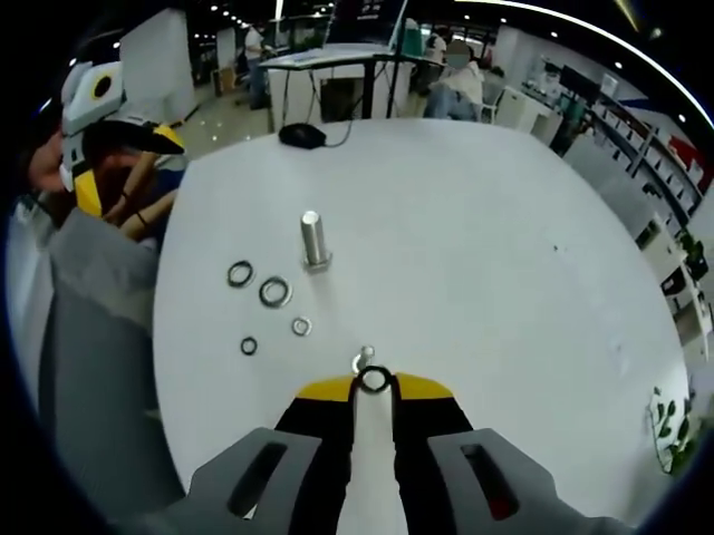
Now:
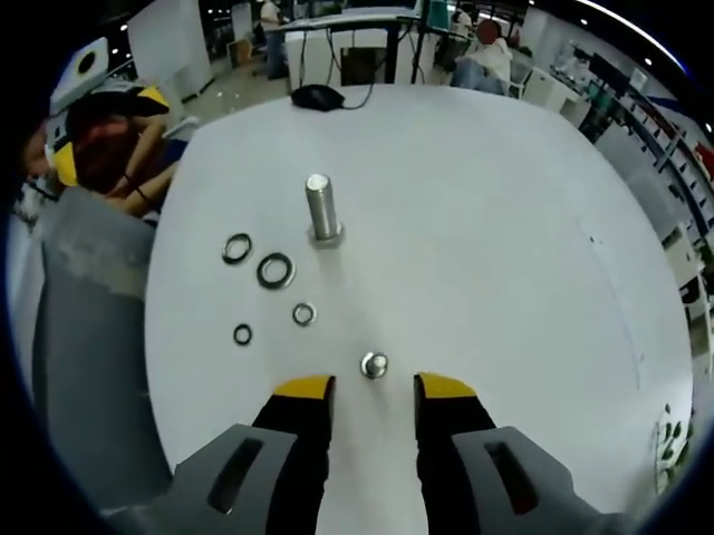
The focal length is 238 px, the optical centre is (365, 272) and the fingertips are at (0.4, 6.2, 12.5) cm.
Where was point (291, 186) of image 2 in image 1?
[283, 220]
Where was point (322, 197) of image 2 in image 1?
[315, 230]
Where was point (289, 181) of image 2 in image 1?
[282, 214]
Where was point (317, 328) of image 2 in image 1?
[312, 338]
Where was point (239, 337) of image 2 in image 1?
[245, 348]
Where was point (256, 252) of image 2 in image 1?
[257, 277]
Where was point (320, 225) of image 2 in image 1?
[313, 253]
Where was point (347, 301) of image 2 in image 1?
[337, 314]
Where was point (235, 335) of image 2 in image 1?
[242, 346]
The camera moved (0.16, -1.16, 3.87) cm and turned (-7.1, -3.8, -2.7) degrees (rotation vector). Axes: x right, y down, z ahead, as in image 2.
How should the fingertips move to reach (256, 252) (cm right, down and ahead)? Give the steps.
Same point in image 1: (257, 277)
Lens distortion: small
Corrected for the turn = (257, 277) rotated by (7.1, 3.8, 2.7) degrees = (275, 243)
Disparity in x = 275 − 256 = 19 px
Pixels from centre = 275 − 365 = -90 px
Depth = (focal length × move right − pixels from centre × move ahead) / disparity = (238 × 0.16 − (-90) × 3.87) / 19 = (38.08 − (-348.3)) / 19 = 386.38 / 19 = 20.3 cm
Right of the camera ≈ -10.2 cm
Down from the camera ≈ -1.9 cm
Offset = (right, down, depth) − fingertips = (-10.2, -1.9, 20.3) − (0.4, 6.2, 12.5) = (-10.6, -8.1, 7.8) cm
Between the fingers? no
